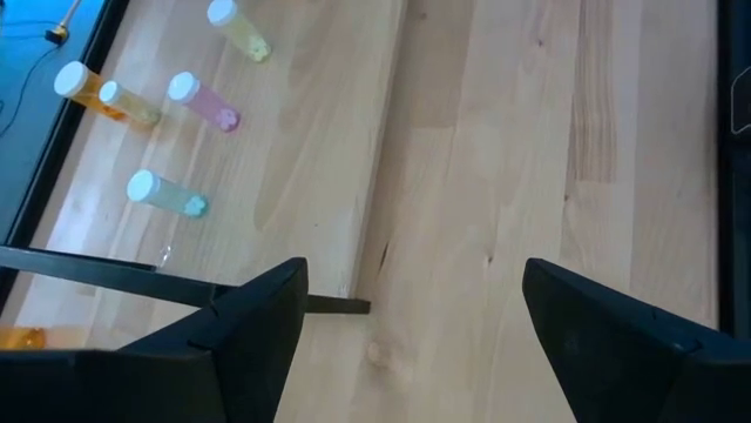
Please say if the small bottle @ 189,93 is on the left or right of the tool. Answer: left
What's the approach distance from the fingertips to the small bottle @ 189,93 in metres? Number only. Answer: 0.23
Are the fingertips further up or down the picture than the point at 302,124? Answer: down
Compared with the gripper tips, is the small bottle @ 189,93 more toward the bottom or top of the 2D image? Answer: top
